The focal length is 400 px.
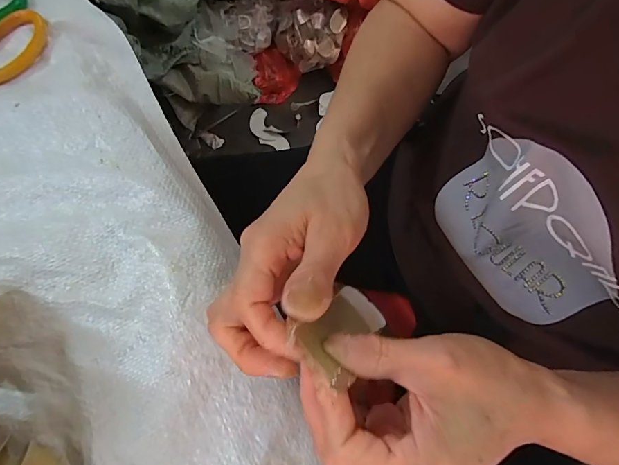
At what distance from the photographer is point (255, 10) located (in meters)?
0.99

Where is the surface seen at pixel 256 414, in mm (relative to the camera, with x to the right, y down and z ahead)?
(-33, 111, 247)

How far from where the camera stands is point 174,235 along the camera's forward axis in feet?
0.92

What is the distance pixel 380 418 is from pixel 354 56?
0.795 feet

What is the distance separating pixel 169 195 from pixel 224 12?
0.86m

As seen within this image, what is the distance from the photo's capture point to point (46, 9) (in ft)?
1.11

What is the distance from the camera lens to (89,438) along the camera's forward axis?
228mm

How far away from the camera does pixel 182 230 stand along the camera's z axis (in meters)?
0.28

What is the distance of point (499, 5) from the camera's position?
9.58 inches

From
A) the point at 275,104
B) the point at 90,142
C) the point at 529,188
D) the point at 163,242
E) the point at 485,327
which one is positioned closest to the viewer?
the point at 529,188

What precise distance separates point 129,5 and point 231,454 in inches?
30.09

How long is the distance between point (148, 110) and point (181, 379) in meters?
0.23

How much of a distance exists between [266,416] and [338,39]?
3.354ft

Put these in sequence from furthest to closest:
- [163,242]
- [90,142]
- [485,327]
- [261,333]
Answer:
[485,327], [90,142], [163,242], [261,333]

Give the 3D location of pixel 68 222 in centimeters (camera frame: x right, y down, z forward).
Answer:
(-17.2, -0.8, 27.9)

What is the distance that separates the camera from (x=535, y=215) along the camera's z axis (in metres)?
0.25

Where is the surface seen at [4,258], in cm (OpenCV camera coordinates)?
(-20.3, 1.7, 26.1)

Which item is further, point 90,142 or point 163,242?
point 90,142

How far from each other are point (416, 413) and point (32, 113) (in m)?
0.34

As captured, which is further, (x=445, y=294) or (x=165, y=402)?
(x=445, y=294)

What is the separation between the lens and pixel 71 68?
323mm

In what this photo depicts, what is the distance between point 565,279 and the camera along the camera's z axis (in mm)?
267

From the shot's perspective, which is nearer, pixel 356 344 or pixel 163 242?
pixel 356 344
